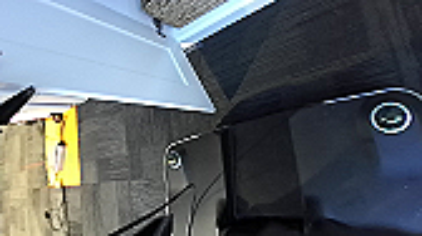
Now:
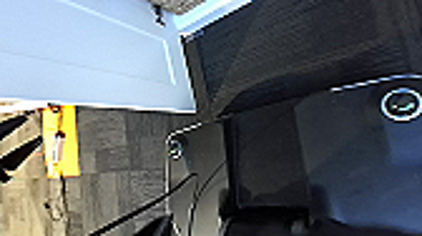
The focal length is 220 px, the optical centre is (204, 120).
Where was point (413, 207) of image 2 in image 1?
[403, 217]
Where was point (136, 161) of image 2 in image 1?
[137, 171]
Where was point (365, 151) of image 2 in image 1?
[357, 163]
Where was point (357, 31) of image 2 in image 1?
[350, 44]
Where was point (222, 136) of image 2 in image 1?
[219, 147]
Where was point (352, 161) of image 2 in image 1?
[345, 173]
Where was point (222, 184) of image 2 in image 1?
[219, 194]
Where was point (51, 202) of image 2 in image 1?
[51, 211]
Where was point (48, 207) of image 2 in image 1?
[49, 216]
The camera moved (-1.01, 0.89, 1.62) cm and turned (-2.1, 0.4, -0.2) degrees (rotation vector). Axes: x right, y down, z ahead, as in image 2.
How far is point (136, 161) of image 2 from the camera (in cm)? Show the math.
In image 1: (137, 171)
Lens distortion: small
Without the rotation = (137, 171) rotated by (2.1, -0.4, 0.2) degrees = (136, 162)
Disparity in y = 162 - 161 = 1 px, too small to triangulate
Depth by eye ≈ 122.6 cm
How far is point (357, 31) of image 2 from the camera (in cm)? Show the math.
In image 1: (350, 44)
Lens distortion: small
Without the rotation = (350, 44) rotated by (2.1, -0.4, 0.2) degrees = (350, 36)
Disparity in x = 350 - 357 = -7 px, too small to triangulate
Depth by eye ≈ 64.0 cm
